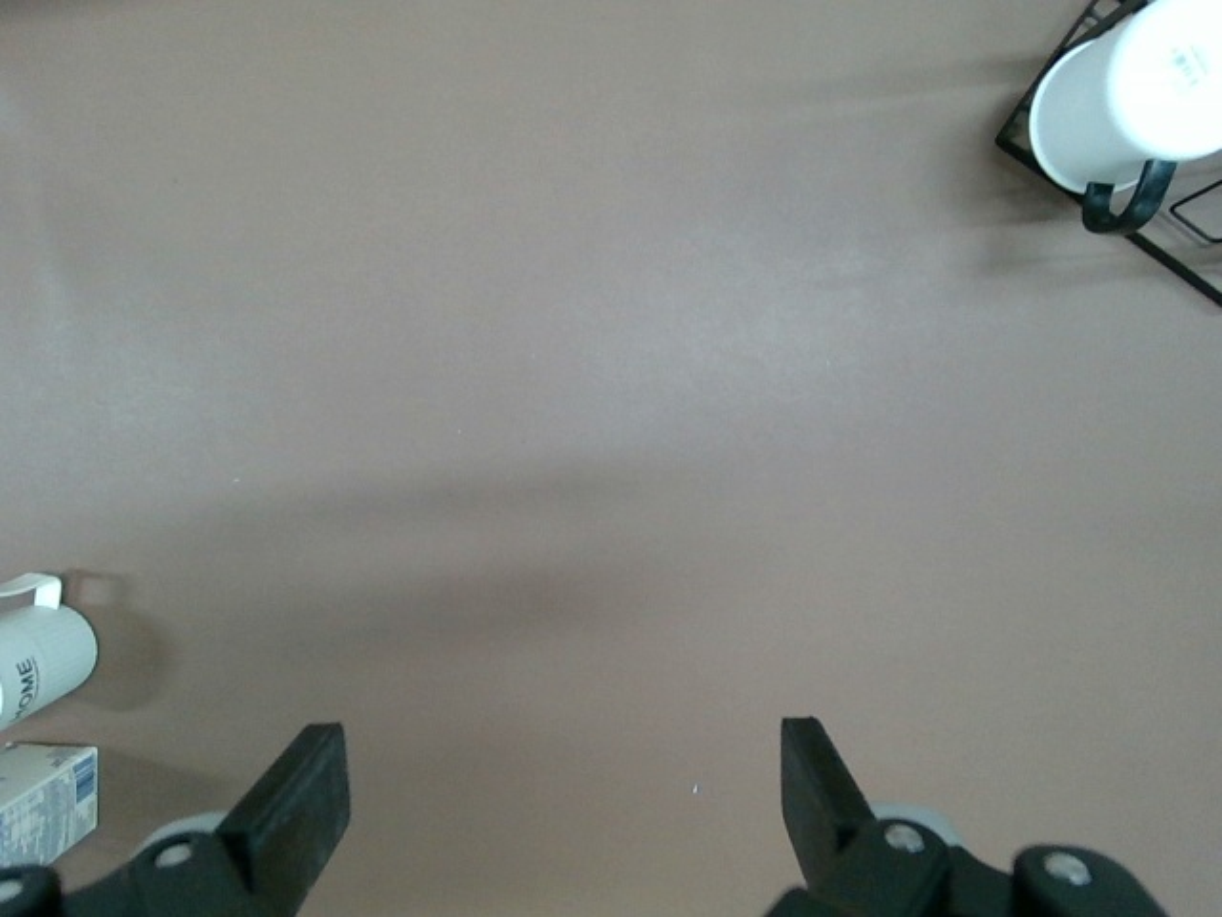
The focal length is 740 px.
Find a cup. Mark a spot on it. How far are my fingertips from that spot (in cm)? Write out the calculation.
Where the fingertips would meet: at (567, 730), depth ≈ 16.4 cm
Cup: at (48, 644), depth ≈ 54.4 cm
Forward = object depth − fingertip depth = 54.4 − 16.4 = 38.0 cm
Right of the fingertips ≈ -41.1 cm
Down from the fingertips ≈ 7.7 cm
Distance = √(forward² + right² + down²) = √(38.0² + (-41.1)² + 7.7²) = 56.5 cm
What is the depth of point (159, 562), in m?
0.588
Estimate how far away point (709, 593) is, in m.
0.579
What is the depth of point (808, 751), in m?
0.131
